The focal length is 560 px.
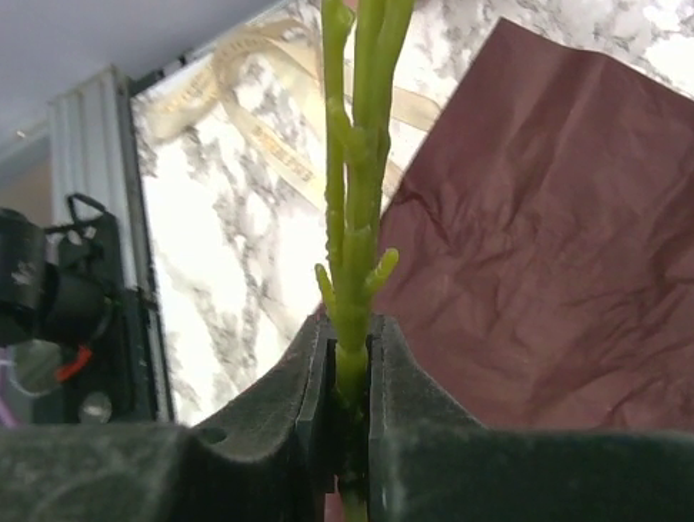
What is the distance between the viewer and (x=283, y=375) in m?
0.10

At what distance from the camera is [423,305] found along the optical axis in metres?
0.39

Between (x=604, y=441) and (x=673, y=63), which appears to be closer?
(x=604, y=441)

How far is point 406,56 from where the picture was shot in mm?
475

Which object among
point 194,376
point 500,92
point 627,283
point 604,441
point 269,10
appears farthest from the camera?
point 269,10

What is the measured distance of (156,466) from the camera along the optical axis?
1.45 inches

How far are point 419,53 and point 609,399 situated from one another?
1.025 ft

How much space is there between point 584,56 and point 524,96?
0.157 feet

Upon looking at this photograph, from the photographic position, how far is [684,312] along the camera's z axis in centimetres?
31.5

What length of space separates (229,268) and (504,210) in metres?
0.23

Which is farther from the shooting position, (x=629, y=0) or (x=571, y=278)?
(x=629, y=0)

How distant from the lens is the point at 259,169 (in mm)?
502

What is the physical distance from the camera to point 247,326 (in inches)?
17.81

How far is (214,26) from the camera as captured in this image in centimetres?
62.5

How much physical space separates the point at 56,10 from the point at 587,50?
50.9 cm

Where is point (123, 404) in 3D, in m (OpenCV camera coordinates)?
(-0.181, 0.116, 0.466)

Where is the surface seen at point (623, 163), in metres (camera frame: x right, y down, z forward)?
(0.183, -0.064, 0.358)

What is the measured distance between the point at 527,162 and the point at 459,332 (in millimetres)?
127

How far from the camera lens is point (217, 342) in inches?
18.11

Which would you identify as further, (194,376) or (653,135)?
(194,376)

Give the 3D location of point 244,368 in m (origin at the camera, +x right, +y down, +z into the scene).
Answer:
(-0.079, 0.083, 0.440)

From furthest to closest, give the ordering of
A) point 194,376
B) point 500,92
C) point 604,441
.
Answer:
point 194,376 > point 500,92 > point 604,441

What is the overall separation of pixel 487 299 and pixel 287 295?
0.16m
